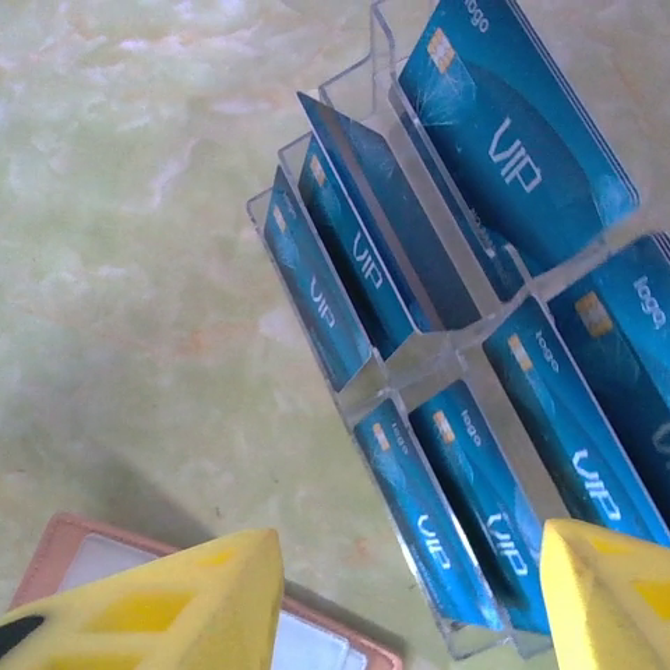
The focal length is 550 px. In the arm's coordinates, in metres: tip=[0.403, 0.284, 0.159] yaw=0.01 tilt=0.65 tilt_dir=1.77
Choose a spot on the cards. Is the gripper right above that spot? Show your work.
Cards: at (503, 140)
Spot straight below the gripper: (450, 497)
Offset right in the image ≈ 0.023 m
Offset up in the image ≈ 0.103 m
Image right, in the arm's axes = (cos(yaw), sin(yaw)) = (cos(0.01), sin(0.01)) = (1.000, 0.010)
Image up, in the arm's axes = (-sin(yaw), cos(yaw)) = (-0.010, 1.000)
Move = offset right × image right + offset up × image up = 0.023 × (1.000, 0.010) + 0.103 × (-0.010, 1.000) = (0.022, 0.103) m
New position = tip + move = (0.403, 0.284) + (0.022, 0.103) = (0.425, 0.387) m
Distance to move = √(0.022² + 0.103²) = 0.105 m
Lined up (within 0.02 m)? 0.105 ≥ 0.02, so no
